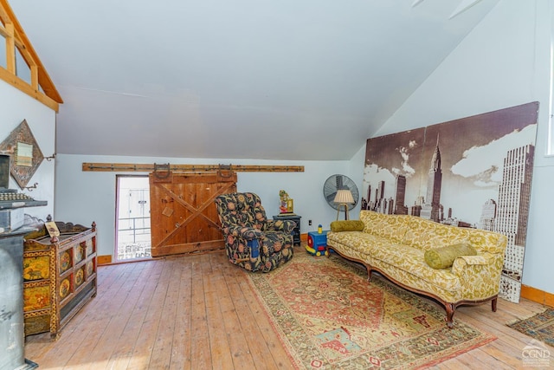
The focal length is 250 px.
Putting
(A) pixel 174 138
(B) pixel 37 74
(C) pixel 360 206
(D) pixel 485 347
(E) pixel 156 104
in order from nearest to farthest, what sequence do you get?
(D) pixel 485 347, (B) pixel 37 74, (E) pixel 156 104, (A) pixel 174 138, (C) pixel 360 206

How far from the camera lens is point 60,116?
3246mm

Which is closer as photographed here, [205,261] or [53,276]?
[53,276]

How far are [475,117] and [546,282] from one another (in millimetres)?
2098

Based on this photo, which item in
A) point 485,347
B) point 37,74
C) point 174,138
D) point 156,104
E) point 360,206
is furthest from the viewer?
point 360,206

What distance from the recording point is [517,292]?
2803 mm

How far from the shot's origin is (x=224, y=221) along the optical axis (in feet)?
13.0

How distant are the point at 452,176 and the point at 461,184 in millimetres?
168

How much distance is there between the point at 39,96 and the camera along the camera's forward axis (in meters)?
2.51

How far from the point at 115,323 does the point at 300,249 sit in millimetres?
3210

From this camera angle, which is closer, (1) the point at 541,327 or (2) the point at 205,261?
(1) the point at 541,327

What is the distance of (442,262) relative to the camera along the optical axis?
2.44 metres

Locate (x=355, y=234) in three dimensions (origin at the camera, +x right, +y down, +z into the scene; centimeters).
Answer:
(125, 79, 393)

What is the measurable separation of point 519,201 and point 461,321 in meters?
1.54

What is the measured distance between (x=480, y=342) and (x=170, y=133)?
4461mm

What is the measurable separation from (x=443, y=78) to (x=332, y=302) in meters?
3.60

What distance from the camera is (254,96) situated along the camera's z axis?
139 inches

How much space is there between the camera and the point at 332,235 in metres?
4.11

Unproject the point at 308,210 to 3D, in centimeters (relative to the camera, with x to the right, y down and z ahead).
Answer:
(72, 57, 561)

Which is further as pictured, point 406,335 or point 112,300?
point 112,300

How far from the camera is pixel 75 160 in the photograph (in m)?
4.00

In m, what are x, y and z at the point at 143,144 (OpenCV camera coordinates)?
(-2.18, -0.66, 4.03)

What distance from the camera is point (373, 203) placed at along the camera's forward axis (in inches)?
189
